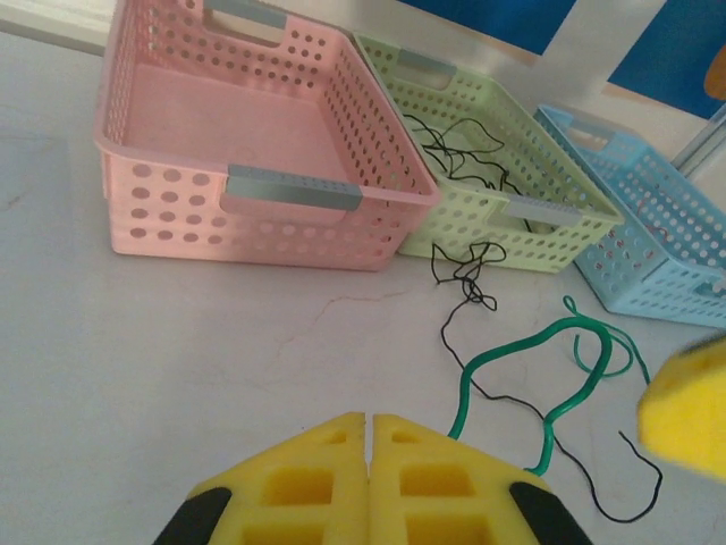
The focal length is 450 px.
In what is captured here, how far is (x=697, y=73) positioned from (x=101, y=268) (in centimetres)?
81.1

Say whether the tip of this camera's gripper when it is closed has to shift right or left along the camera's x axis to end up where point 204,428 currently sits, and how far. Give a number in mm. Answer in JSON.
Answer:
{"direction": "left", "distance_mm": 81}

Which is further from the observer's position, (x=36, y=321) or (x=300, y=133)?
(x=300, y=133)

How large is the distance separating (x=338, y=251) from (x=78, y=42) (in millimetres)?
367

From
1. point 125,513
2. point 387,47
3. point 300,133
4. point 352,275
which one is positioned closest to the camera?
point 125,513

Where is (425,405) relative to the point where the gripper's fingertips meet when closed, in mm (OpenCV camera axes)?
(38, 50, 188)

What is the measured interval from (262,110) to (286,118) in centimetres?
2.5

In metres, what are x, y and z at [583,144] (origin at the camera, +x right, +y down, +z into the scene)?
(0.306, -0.177, 0.617)

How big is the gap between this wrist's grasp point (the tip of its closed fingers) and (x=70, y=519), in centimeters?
16.1

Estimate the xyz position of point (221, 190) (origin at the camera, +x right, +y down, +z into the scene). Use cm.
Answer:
(-7.8, -4.5, 24.4)

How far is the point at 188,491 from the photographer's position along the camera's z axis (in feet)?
0.66

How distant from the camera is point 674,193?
0.59 meters

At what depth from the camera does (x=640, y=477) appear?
305mm

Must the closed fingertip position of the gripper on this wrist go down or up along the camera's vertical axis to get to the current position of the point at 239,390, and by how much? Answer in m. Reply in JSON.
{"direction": "down", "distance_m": 0.030}

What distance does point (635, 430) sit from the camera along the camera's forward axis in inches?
13.22

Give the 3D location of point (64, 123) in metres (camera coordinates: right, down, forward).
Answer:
(-0.231, -0.114, 0.340)

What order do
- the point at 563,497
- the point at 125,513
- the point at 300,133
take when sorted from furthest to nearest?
the point at 300,133
the point at 563,497
the point at 125,513

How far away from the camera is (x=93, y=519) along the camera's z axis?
0.595 ft

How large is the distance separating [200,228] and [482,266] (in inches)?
10.07

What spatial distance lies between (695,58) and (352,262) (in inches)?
25.26

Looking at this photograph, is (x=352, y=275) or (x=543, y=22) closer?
(x=352, y=275)

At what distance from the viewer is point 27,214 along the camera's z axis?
271 mm

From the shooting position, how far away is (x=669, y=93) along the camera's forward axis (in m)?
0.67

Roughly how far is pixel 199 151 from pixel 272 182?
0.536 feet

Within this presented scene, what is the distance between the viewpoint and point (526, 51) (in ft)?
1.86

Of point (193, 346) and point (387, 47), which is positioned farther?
point (387, 47)

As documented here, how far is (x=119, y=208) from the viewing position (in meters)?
0.24
